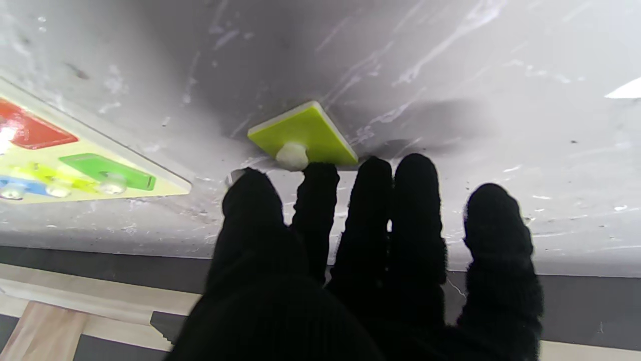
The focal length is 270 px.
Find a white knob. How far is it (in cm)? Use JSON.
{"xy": [292, 159], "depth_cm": 12.2}
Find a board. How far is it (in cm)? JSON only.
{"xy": [65, 164], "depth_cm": 15.9}
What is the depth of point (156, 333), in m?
0.502
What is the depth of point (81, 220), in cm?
31.0
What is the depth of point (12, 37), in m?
0.084
